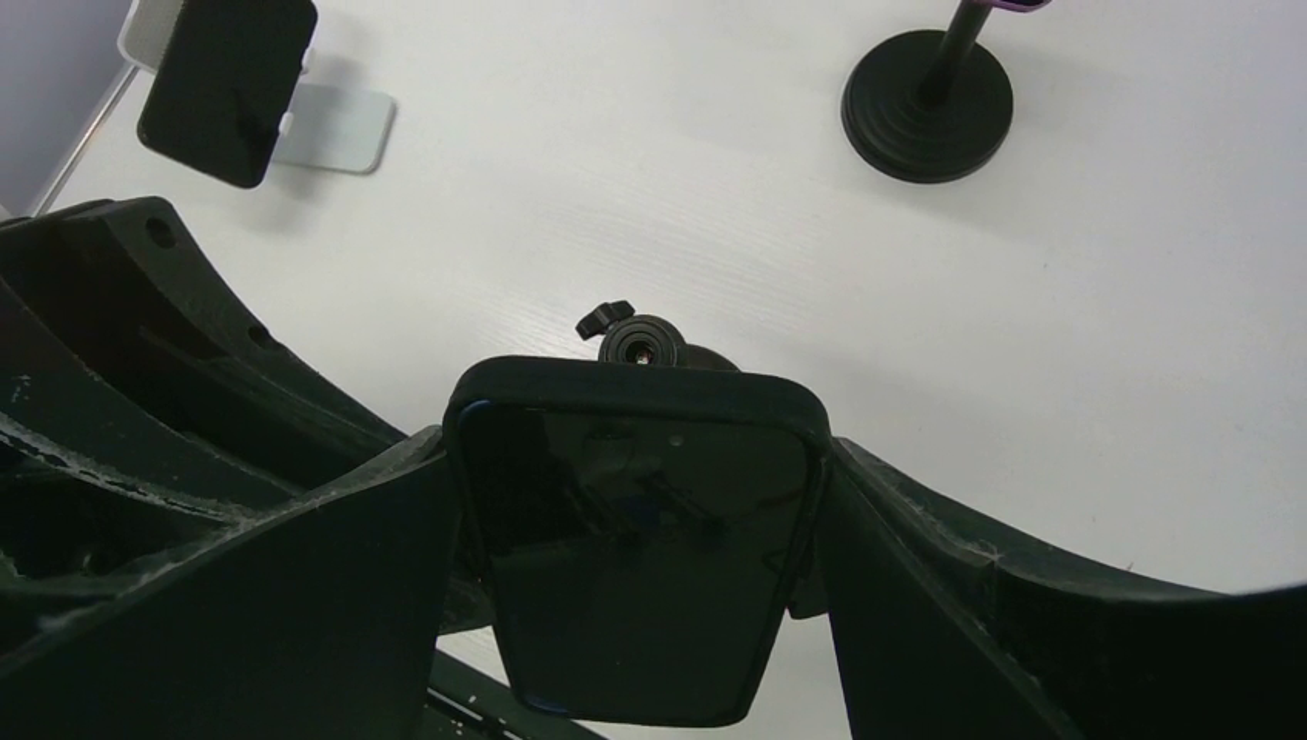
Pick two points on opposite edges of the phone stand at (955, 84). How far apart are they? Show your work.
True size ≈ 10.3 cm
Endpoints: (863, 57), (1012, 101)
Apparent size = √((1012 − 863)² + (101 − 57)²) = 155 px
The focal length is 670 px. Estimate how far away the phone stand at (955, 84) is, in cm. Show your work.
Distance = focal length × true size ÷ apparent size = 670 × 10.3 ÷ 155 = 44.5 cm
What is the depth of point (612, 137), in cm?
47.9
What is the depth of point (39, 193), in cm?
53.2
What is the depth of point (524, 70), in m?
0.499
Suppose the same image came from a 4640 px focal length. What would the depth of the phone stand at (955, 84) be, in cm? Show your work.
Distance = focal length × true size ÷ apparent size = 4640 × 10.3 ÷ 155 = 308.3 cm
